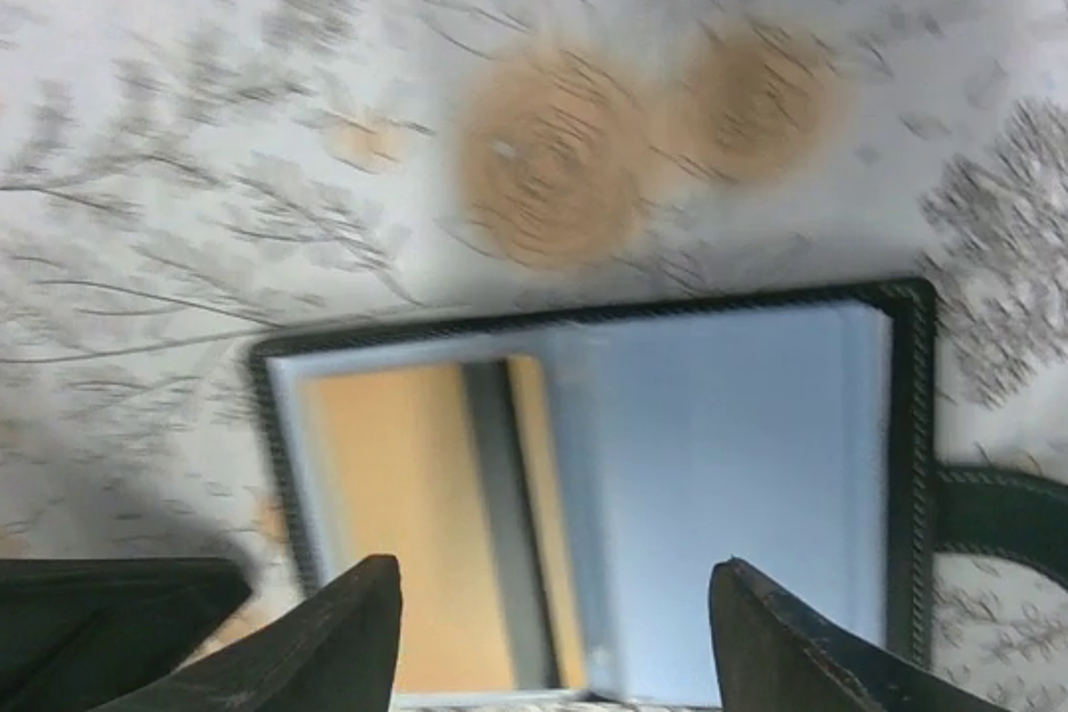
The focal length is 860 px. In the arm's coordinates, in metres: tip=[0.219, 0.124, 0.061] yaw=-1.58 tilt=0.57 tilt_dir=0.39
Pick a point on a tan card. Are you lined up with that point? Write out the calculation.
Tan card: pixel (405, 504)
Going straight down, the gripper lands at: (614, 474)
Error right in the picture ≈ -0.050 m
Error up in the picture ≈ -0.009 m
Picture right, in the arm's axes = (cos(yaw), sin(yaw)) = (cos(-1.58), sin(-1.58)) = (-0.009, -1.000)
Picture up, in the arm's axes = (-sin(yaw), cos(yaw)) = (1.000, -0.009)
Move = error right × picture right + error up × picture up = -0.050 × (-0.009, -1.000) + (-0.009) × (1.000, -0.009) = (-0.009, 0.050) m
New position = tip + move = (0.219, 0.124) + (-0.009, 0.050) = (0.210, 0.174) m
Distance to move = √((-0.009)² + 0.050²) = 0.051 m
Lined up (within 0.02 m)? 0.051 ≥ 0.02, so no
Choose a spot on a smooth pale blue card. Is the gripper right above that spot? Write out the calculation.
Smooth pale blue card: pixel (722, 465)
Going straight down, the gripper lands at: (614, 474)
Error right in the picture ≈ 0.025 m
Error up in the picture ≈ 0.004 m
Picture right, in the arm's axes = (cos(yaw), sin(yaw)) = (cos(-1.58), sin(-1.58)) = (-0.009, -1.000)
Picture up, in the arm's axes = (-sin(yaw), cos(yaw)) = (1.000, -0.009)
Move = error right × picture right + error up × picture up = 0.025 × (-0.009, -1.000) + 0.004 × (1.000, -0.009) = (0.004, -0.025) m
New position = tip + move = (0.219, 0.124) + (0.004, -0.025) = (0.223, 0.099) m
Distance to move = √(0.004² + (-0.025)²) = 0.025 m
Lined up (within 0.02 m)? 0.025 ≥ 0.02, so no
